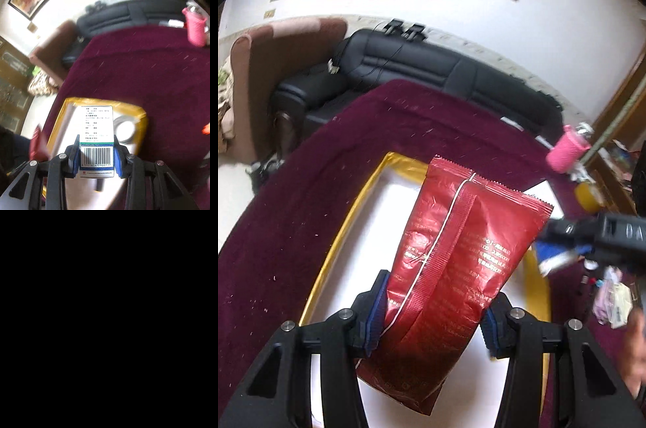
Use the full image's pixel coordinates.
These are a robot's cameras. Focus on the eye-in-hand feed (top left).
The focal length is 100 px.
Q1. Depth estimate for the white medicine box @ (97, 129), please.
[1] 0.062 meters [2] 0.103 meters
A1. [2] 0.103 meters

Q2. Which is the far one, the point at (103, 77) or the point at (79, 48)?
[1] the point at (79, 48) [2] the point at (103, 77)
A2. [1] the point at (79, 48)

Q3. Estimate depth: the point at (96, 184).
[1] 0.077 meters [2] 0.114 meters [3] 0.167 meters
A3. [3] 0.167 meters

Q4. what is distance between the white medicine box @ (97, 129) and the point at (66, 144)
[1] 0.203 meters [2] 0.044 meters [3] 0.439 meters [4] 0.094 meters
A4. [1] 0.203 meters

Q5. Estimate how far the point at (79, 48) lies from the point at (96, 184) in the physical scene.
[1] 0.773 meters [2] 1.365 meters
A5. [2] 1.365 meters

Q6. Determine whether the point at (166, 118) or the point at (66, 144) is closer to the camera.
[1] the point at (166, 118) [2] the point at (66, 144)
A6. [1] the point at (166, 118)

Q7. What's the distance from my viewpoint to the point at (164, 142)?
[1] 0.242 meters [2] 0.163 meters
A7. [2] 0.163 meters

